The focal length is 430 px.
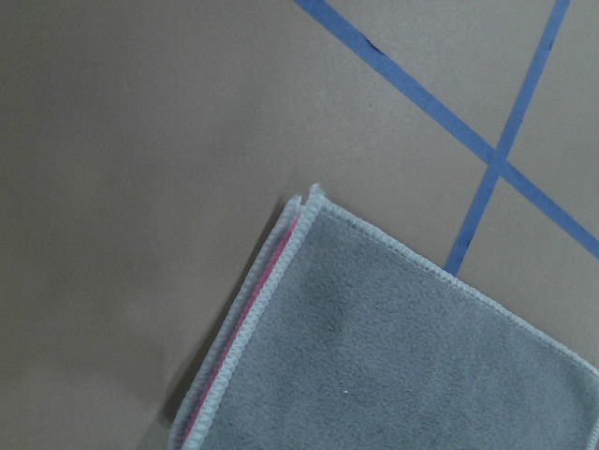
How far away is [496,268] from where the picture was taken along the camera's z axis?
0.247 m

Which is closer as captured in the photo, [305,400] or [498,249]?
[305,400]

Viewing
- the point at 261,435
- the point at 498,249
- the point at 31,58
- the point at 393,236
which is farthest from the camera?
the point at 498,249

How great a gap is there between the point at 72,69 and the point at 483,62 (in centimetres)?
20.4

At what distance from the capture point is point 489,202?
0.799 ft

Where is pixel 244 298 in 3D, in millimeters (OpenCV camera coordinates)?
(-23, 30, 184)

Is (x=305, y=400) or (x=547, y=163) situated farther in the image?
(x=547, y=163)

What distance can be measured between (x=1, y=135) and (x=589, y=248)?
12.65 inches

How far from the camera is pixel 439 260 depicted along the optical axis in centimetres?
23.1

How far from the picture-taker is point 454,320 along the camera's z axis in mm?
231

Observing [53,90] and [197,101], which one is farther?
[197,101]

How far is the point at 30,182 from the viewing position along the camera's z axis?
15.7 cm

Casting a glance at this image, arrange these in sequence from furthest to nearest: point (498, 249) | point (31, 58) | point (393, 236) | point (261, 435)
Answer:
point (498, 249) > point (393, 236) > point (261, 435) > point (31, 58)

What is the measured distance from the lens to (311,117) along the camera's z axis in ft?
0.652

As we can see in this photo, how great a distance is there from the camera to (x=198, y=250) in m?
0.179

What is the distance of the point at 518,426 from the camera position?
0.833 ft

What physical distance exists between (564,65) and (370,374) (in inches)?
8.67

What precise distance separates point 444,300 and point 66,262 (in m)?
0.178

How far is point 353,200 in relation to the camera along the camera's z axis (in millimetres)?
209

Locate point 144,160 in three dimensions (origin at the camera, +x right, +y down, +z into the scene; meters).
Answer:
(-0.061, -0.026, 0.172)

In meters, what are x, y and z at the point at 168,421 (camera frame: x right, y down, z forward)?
(-0.054, 0.080, 0.179)

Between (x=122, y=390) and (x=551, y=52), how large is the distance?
0.962 ft

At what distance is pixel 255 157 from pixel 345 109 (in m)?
0.051
